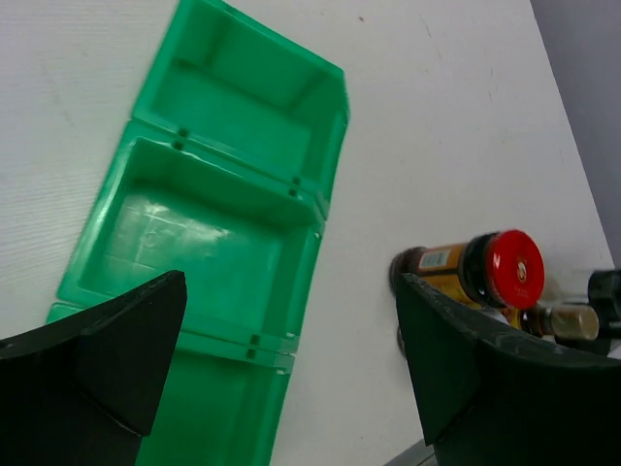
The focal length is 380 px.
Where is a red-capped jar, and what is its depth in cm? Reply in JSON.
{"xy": [495, 271], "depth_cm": 30.0}
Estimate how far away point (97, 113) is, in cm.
31.0
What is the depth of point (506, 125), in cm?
55.9
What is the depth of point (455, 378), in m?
0.09
